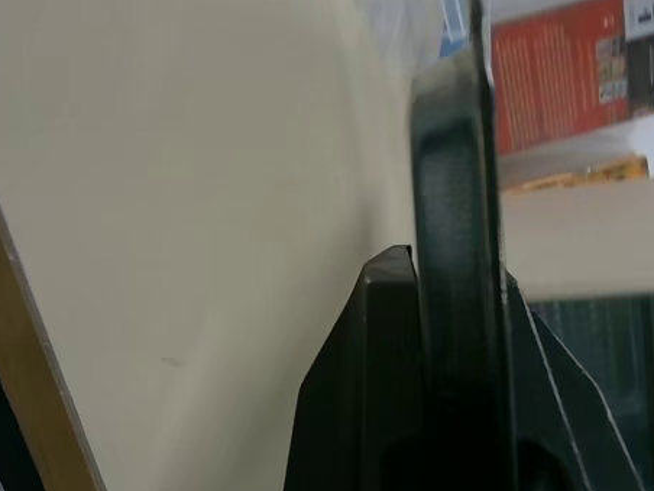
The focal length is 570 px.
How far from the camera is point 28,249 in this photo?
10.2 cm

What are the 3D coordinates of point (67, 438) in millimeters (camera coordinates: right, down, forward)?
(-49, 36, 112)

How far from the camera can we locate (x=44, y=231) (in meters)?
0.105

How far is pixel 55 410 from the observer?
0.361ft

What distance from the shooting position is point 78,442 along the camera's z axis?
4.45 inches

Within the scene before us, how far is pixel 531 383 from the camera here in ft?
0.206

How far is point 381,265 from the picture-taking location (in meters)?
0.085

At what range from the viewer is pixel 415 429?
0.062 metres

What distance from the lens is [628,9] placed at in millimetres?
623

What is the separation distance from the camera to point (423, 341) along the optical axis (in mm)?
64

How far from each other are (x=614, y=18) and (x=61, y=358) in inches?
28.11

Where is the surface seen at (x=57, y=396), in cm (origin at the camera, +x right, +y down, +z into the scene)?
(-4.9, 2.7, 10.9)

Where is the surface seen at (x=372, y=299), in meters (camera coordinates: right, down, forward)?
(0.006, 0.007, 0.075)
